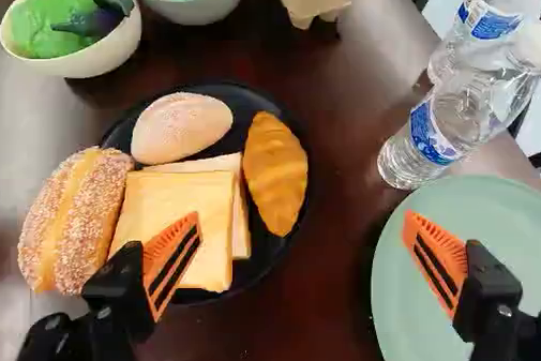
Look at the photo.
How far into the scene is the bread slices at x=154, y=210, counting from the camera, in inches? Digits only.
9.5
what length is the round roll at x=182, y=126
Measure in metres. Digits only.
0.105
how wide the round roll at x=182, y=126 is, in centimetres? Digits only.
6.6
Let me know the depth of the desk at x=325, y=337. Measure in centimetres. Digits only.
23.8
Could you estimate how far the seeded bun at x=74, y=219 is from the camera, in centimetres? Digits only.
20.8
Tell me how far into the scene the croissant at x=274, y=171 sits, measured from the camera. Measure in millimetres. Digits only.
252
